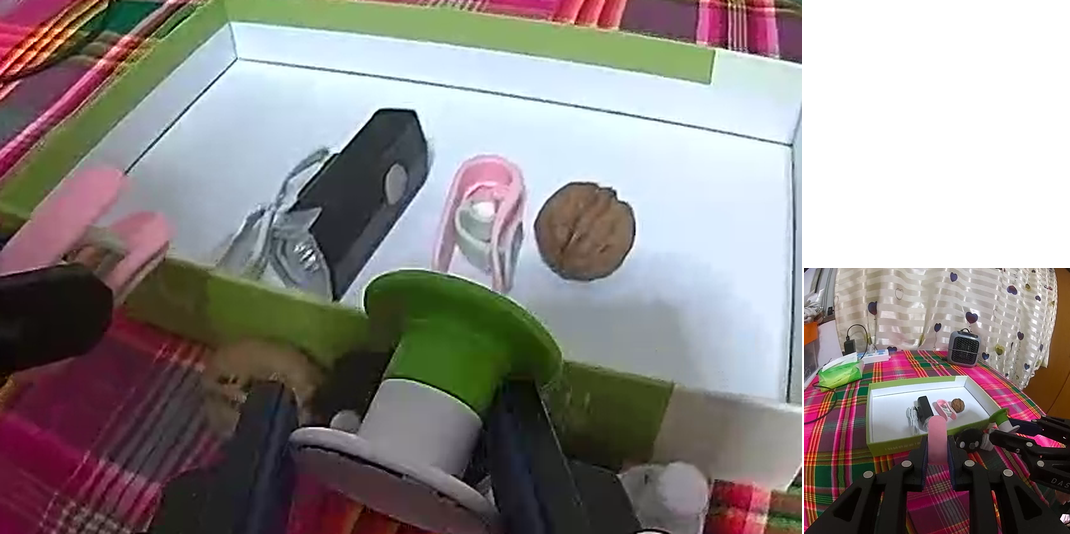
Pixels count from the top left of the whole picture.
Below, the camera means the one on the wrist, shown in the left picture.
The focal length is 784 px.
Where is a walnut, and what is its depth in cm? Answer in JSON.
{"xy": [588, 230], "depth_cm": 21.6}
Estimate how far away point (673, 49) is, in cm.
26.0
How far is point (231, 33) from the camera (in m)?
0.334
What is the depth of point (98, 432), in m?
0.204
